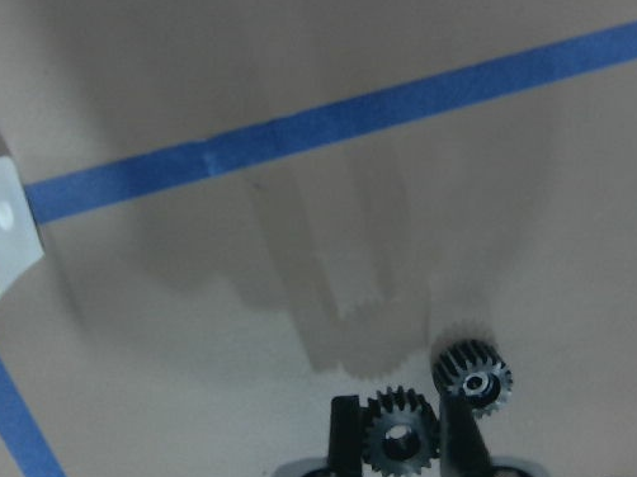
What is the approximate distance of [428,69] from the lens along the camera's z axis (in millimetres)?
146

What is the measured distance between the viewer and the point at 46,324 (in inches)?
6.14

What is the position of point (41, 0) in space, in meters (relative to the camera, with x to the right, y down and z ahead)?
(-0.060, -0.051, 0.129)

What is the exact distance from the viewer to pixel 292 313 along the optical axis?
165 mm

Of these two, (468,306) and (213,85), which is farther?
(468,306)

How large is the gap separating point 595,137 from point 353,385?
0.100 meters

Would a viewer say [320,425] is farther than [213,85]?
Yes

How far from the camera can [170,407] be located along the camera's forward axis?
17.0 cm

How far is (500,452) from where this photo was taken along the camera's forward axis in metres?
0.195

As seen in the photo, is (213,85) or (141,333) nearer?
(213,85)

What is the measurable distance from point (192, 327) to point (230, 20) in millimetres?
80

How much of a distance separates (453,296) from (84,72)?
0.113m

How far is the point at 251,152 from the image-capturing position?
0.483ft

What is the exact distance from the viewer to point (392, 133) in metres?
0.151

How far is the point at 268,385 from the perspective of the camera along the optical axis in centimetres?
17.2

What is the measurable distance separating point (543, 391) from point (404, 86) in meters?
0.110

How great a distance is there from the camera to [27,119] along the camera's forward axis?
0.450 feet

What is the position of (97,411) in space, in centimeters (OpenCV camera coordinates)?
(-6.1, 4.8, 16.7)

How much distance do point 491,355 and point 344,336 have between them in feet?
0.146

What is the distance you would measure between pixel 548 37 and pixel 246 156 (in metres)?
0.083

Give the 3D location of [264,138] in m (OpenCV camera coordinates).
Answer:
(-0.013, -0.025, 0.146)
